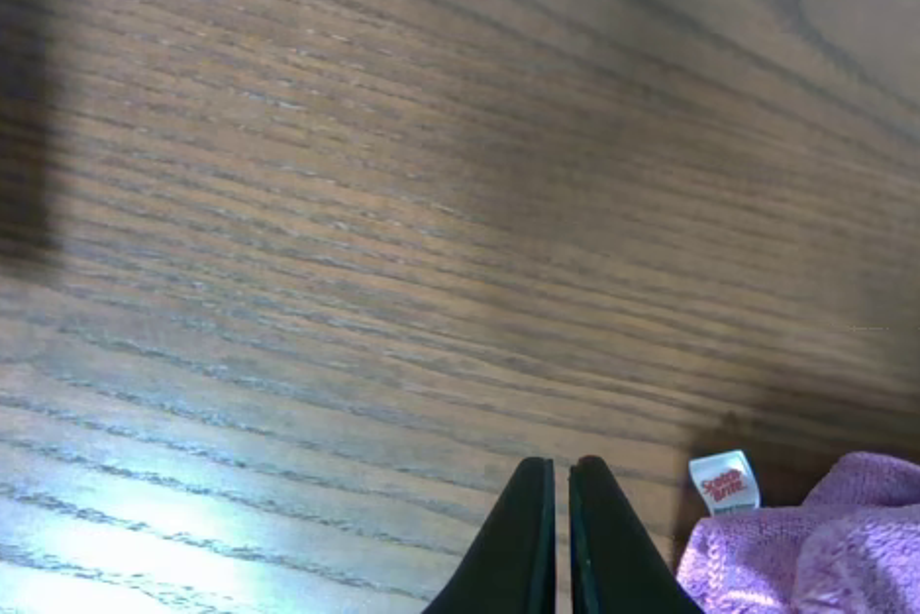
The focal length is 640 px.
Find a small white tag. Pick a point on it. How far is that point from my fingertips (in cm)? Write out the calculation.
Where the fingertips would meet: pixel (546, 488), depth: about 9.5 cm
Small white tag: pixel (724, 477), depth: about 21.1 cm
Ahead = object depth - fingertip depth = 21.1 - 9.5 = 11.6 cm
Right of the fingertips: about 5.8 cm
Down from the fingertips: about 3.8 cm
Total distance = sqrt(ahead^2 + right^2 + down^2) = sqrt(11.6^2 + 5.8^2 + 3.8^2) = 13.5 cm
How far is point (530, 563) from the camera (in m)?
0.06
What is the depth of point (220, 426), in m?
0.18
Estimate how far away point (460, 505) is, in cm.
19.7
